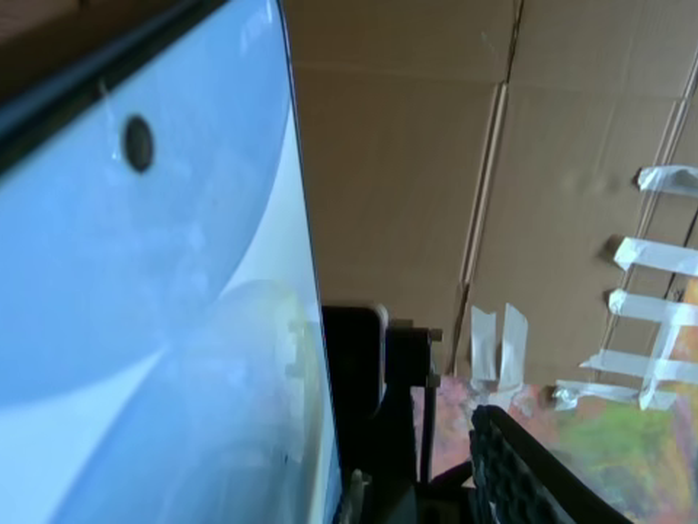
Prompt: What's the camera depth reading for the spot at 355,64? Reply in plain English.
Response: It's 32.2in away.

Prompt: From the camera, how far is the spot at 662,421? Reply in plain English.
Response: 41.2in.

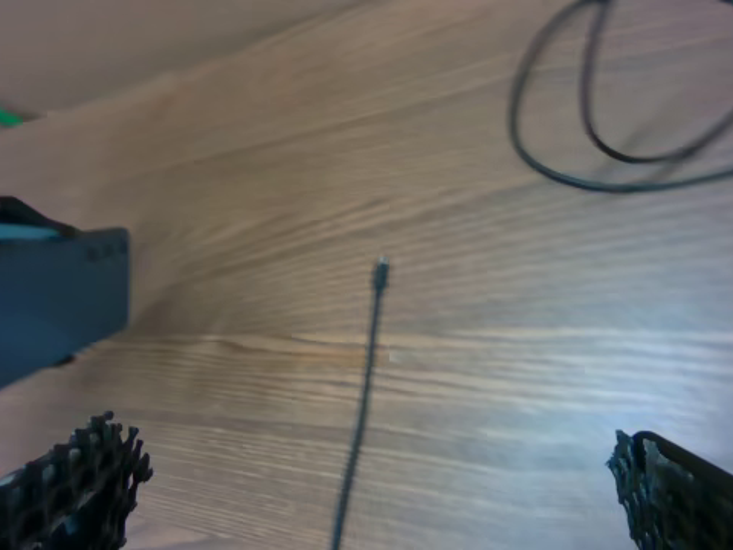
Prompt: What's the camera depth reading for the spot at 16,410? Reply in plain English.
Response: It's 22.7in away.

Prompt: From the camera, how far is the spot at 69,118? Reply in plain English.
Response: 30.9in.

